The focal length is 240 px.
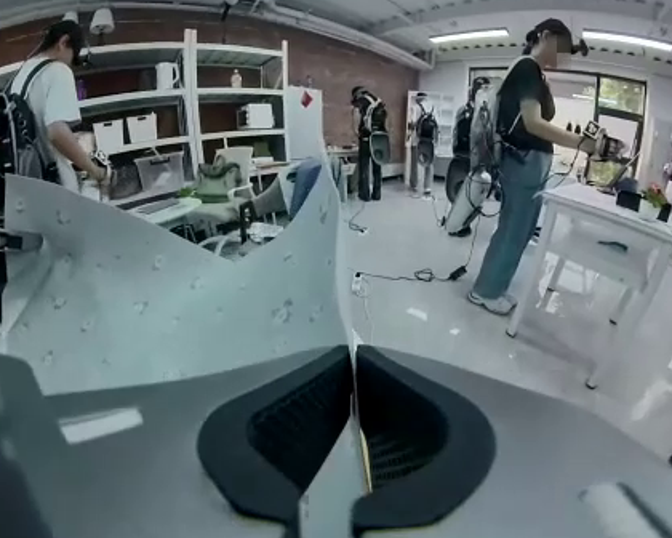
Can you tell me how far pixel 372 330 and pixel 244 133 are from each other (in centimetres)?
219.5

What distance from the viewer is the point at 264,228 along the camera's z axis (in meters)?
1.298

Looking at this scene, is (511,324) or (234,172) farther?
(234,172)

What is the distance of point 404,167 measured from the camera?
16.295 feet

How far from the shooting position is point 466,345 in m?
1.156

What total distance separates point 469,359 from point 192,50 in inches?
120.00

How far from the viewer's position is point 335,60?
9.693 feet

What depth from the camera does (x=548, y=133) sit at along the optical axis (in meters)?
0.715

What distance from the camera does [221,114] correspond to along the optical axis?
91.19 inches

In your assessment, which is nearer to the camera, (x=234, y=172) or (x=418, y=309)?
(x=418, y=309)

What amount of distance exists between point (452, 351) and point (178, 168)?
247.9cm

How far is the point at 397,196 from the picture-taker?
3639 millimetres

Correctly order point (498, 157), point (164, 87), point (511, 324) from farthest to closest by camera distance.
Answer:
point (164, 87) > point (511, 324) > point (498, 157)

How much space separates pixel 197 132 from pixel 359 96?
2055mm

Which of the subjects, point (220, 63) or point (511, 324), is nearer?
point (511, 324)

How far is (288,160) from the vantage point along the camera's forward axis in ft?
8.446

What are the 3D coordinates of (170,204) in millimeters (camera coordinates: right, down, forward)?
(-875, -314, 1121)

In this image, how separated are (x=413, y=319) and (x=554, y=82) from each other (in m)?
5.297

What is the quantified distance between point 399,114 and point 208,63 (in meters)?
3.773

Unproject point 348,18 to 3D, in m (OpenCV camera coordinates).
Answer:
(0.098, -3.867, 2.595)

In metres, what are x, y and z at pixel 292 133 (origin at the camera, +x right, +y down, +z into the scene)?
(-0.526, -1.520, 2.478)

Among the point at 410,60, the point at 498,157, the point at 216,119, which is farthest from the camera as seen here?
the point at 410,60

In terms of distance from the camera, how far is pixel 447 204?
324.6 cm
